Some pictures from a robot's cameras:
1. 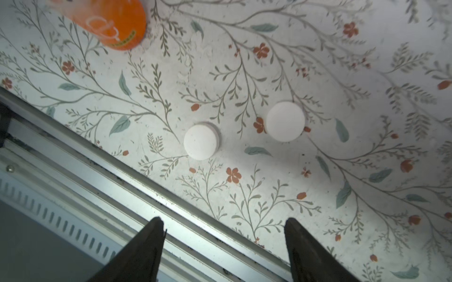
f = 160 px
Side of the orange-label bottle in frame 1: left.
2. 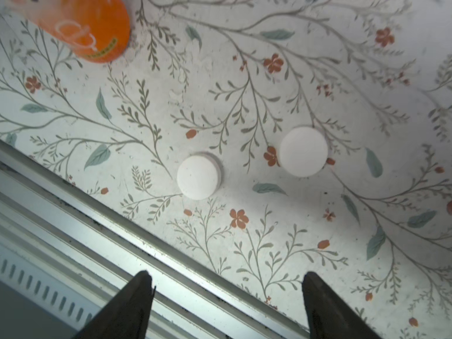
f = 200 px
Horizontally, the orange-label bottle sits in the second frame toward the left.
